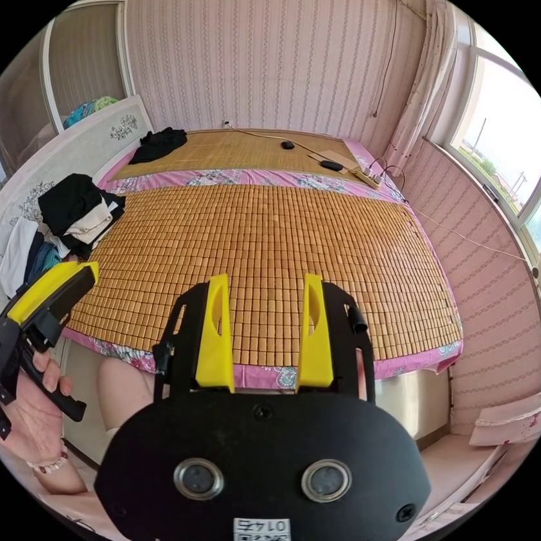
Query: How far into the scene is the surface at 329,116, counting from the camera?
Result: About 132.7 centimetres
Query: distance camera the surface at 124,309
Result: About 52.2 centimetres
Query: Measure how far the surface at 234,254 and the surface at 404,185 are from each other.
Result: About 193.2 centimetres
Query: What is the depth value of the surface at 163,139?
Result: About 116.9 centimetres
